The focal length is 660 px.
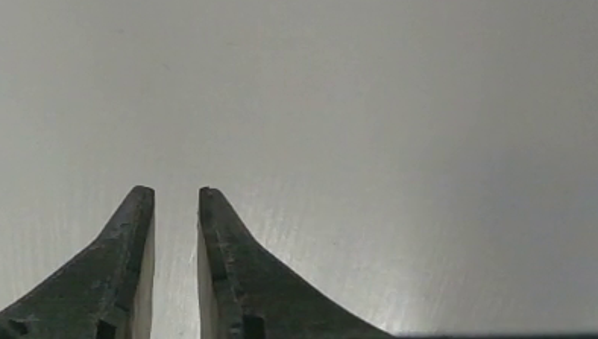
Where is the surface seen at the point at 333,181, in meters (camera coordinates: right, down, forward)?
(0.011, 0.004, 0.239)

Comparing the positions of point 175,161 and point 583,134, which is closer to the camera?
point 583,134

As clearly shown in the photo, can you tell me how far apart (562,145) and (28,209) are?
210 mm

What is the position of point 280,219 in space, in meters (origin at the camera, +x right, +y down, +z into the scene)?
(-0.008, 0.019, 0.252)

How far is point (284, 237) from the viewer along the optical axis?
25.6cm

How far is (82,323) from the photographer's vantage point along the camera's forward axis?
73 millimetres

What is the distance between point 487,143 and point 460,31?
0.039 meters

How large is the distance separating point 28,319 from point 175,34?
0.160 m

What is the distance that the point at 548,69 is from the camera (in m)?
0.204

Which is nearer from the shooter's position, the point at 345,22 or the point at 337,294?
the point at 345,22

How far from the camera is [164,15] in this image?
217mm

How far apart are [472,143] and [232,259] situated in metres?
0.139

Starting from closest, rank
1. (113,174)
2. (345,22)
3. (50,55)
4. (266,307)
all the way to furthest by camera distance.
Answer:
(266,307), (345,22), (50,55), (113,174)

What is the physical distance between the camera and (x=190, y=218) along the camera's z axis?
0.855ft

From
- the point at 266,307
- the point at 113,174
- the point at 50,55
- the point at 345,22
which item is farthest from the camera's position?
the point at 113,174

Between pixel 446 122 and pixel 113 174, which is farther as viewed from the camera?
pixel 113 174

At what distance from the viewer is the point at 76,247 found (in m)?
0.284

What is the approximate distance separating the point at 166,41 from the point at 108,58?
25mm

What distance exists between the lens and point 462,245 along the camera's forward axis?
0.243 meters

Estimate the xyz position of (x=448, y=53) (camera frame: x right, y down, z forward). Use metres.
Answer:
(0.044, -0.035, 0.207)

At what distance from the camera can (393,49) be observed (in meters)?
0.209

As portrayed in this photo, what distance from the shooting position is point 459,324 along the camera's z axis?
0.858 ft

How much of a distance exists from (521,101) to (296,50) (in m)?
0.070
